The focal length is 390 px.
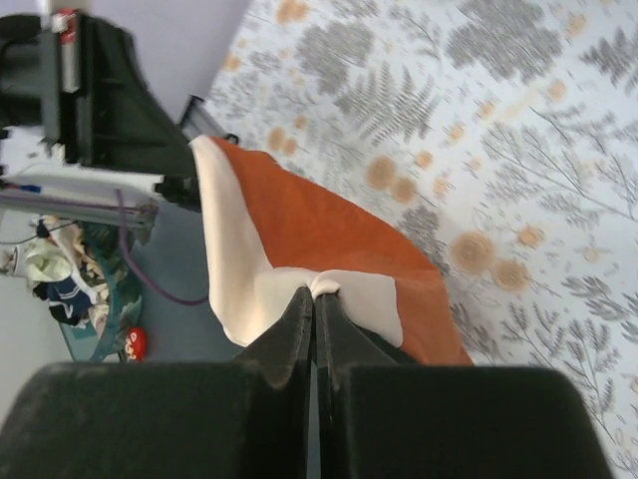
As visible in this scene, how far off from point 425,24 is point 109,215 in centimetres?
68.2

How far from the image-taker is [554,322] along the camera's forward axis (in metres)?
0.324

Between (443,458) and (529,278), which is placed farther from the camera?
(529,278)

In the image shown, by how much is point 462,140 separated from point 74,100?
1.119ft

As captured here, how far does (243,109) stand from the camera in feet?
2.236

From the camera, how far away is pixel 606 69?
0.320 m

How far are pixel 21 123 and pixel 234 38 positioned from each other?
55.1cm

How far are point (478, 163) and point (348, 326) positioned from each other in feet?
1.099

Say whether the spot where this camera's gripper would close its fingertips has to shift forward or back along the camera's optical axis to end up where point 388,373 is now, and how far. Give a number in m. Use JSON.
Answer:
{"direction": "back", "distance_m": 0.116}

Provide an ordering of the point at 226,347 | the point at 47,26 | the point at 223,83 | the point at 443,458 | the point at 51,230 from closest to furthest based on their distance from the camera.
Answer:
the point at 443,458
the point at 47,26
the point at 226,347
the point at 223,83
the point at 51,230

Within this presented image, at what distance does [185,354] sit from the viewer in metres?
0.722

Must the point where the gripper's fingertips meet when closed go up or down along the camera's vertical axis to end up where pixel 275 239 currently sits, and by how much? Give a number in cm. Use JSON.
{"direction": "up", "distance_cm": 2.3}

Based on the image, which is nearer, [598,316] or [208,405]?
[208,405]

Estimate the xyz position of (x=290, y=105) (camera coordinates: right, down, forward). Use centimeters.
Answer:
(-4.4, -21.1, 59.6)

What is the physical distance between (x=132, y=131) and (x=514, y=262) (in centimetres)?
33.5

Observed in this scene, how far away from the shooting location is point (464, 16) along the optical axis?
0.414 m

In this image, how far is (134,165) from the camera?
29.0cm

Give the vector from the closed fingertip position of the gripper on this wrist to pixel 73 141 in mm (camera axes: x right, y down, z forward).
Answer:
(-170, -91, 121)

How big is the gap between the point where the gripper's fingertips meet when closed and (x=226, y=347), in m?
0.529

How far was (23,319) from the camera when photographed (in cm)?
105.5

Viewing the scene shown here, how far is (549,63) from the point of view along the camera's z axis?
1.148ft

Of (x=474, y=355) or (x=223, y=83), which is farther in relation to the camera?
(x=223, y=83)

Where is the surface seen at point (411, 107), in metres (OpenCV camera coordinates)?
(0.105, -0.156, 0.447)

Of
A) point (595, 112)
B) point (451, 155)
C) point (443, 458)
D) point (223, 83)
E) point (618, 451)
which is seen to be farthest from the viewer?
point (223, 83)

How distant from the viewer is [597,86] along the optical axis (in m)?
0.323

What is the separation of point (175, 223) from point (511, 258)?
658 mm

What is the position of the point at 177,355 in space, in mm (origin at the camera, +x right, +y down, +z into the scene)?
(-269, 212, 741)
